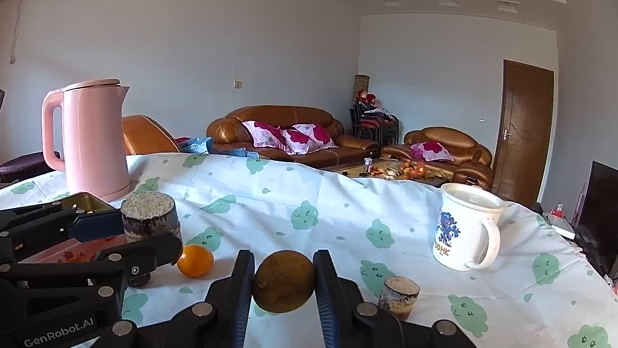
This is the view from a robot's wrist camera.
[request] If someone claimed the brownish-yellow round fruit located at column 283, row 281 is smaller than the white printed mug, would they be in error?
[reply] no
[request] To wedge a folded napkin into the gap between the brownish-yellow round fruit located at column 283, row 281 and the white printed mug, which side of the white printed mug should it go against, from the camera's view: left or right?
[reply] left
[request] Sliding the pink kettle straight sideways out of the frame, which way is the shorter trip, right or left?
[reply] left
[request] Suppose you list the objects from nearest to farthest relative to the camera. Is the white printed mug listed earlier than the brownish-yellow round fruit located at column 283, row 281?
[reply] no
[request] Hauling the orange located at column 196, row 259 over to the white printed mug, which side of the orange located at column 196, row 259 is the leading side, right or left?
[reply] right
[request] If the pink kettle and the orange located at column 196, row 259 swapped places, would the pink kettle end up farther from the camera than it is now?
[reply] no
